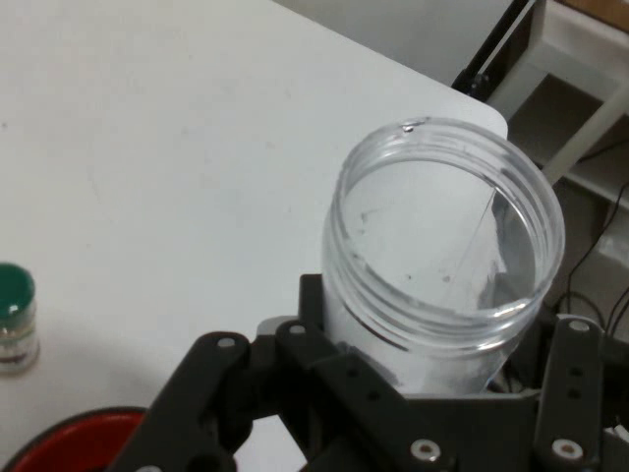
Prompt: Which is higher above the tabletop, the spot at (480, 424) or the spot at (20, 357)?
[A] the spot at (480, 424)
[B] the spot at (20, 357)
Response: [A] the spot at (480, 424)

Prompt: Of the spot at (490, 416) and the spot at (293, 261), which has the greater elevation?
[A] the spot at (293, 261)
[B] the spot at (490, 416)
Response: [B] the spot at (490, 416)

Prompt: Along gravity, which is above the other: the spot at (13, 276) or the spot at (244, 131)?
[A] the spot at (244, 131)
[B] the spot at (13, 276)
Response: [B] the spot at (13, 276)

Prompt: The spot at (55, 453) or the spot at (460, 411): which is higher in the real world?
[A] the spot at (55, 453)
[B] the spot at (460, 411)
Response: [B] the spot at (460, 411)

